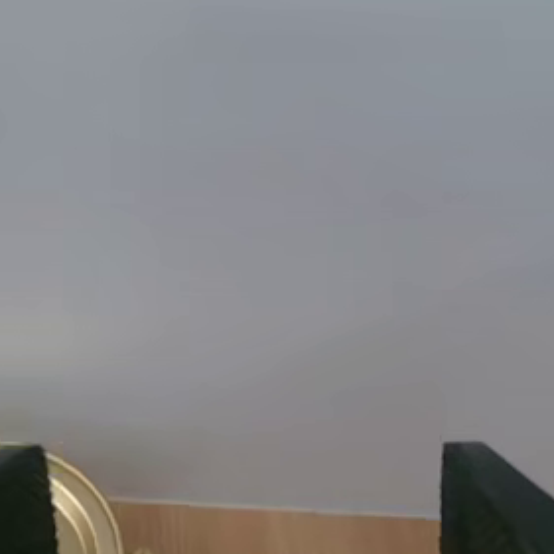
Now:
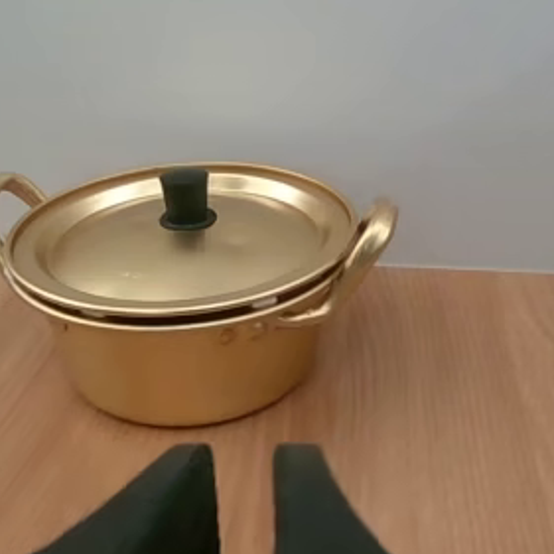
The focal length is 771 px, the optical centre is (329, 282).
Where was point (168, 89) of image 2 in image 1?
out of view
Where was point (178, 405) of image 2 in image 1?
out of view
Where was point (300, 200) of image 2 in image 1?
[67, 516]
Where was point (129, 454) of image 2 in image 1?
out of view
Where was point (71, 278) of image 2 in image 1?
out of view
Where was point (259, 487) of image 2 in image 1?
out of view
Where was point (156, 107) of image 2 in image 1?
out of view
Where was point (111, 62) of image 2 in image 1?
out of view
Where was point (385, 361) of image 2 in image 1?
out of view
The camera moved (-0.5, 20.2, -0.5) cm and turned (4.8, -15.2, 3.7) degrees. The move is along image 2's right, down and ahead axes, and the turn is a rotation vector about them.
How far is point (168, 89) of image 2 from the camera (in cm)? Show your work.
In image 1: out of view, so can't triangulate
Depth by eye ≈ 45.8 cm
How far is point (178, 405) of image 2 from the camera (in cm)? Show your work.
In image 1: out of view, so can't triangulate
Depth by eye ≈ 34.7 cm
